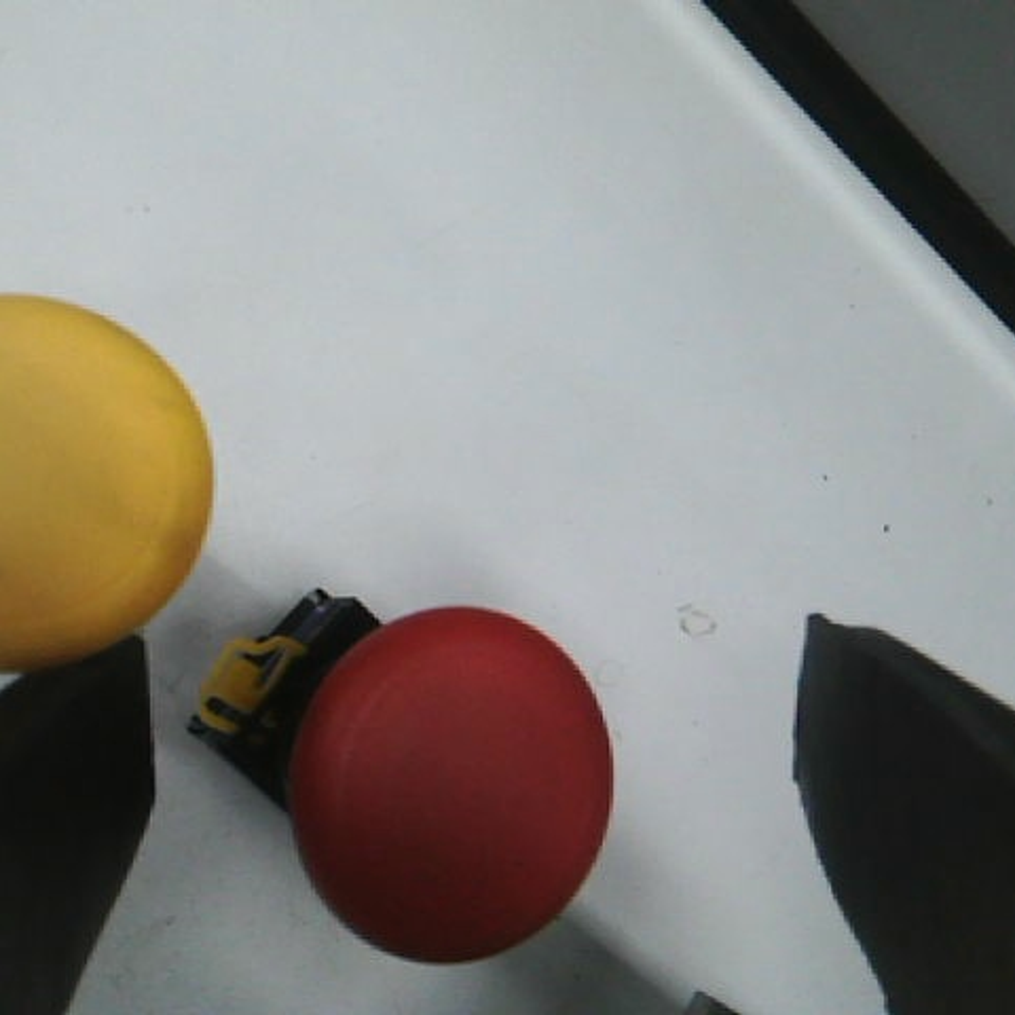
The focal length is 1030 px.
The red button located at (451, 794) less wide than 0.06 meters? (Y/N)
Y.
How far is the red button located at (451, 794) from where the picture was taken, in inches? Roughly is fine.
About 5 inches.
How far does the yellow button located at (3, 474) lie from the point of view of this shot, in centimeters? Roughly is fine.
About 10 centimeters.
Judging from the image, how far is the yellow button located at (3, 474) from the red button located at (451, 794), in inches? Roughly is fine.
About 2 inches.
